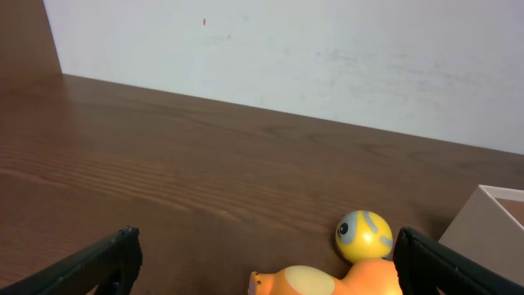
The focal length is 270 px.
To be level with the yellow ball, the gripper must still advance 13.0 cm.
To be level with the orange toy, the gripper must still advance 7.5 cm.
The left-right offset of the yellow ball with respect to the end effector is 9.9 cm to the right.
In the wrist camera image, the vertical offset of the orange toy from the gripper's pointing line is 11.7 cm down.
Relative to the gripper, the orange toy is on the right.
